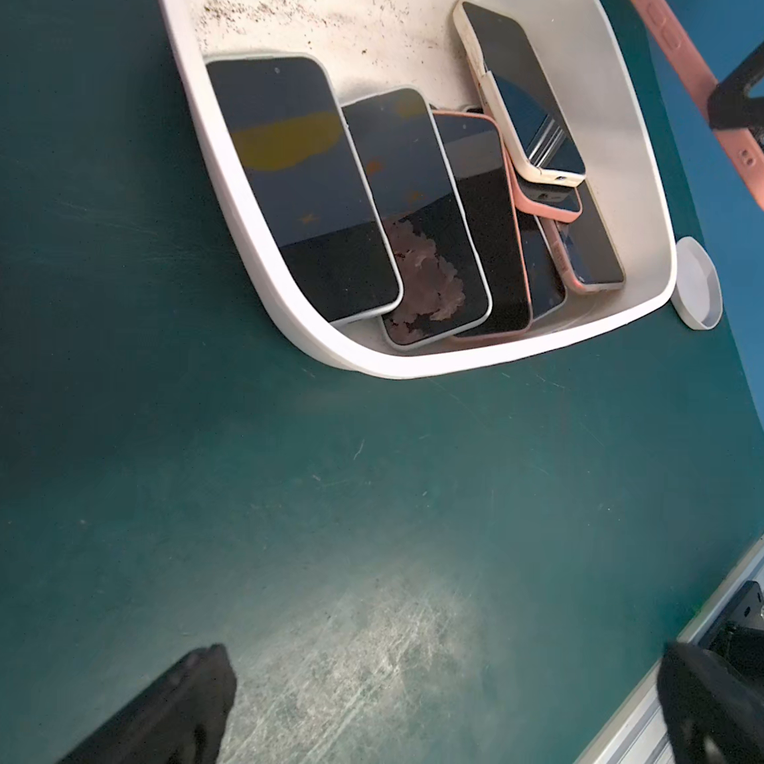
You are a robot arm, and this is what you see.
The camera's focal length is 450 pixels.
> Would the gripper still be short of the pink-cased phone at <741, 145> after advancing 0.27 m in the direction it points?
nope
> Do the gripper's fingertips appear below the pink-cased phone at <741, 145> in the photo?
yep
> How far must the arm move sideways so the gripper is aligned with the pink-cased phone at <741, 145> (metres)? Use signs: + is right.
0.13
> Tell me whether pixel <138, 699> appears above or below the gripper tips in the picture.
below
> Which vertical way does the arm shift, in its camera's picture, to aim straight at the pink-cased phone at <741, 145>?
up
